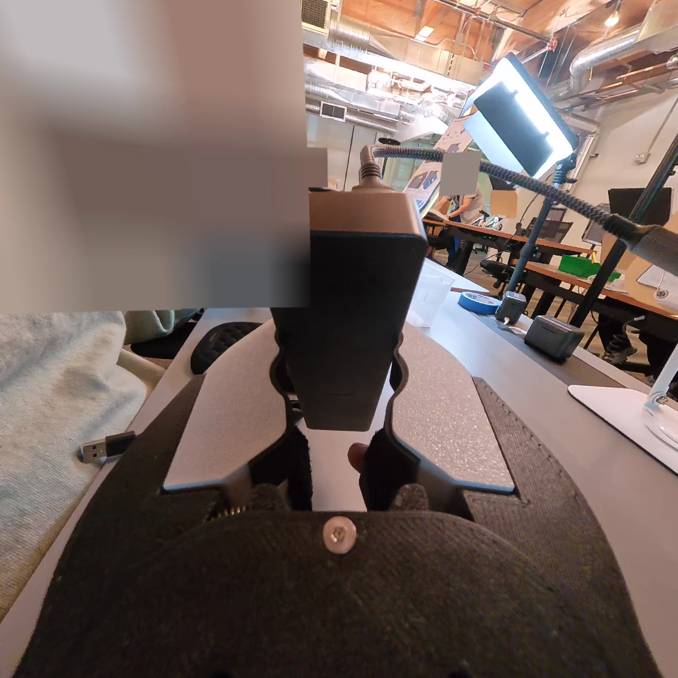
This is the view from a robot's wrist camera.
> what is distance of the hub seen at (352, 311) to the camera
~10.0 cm.
> what is distance of the point at (532, 448) to the camera
~7.0 cm.
> what is distance of the point at (423, 21) to the camera
~385.1 cm.
> what is distance of the point at (418, 357) to the camera
~10.0 cm.
> what is distance of the point at (492, 40) to the camera
~418.8 cm.
> what is distance of the point at (221, 595) to the camera
~4.3 cm.
> The hub seen at (352, 311) and the point at (624, 520): distance?
~32.1 cm.
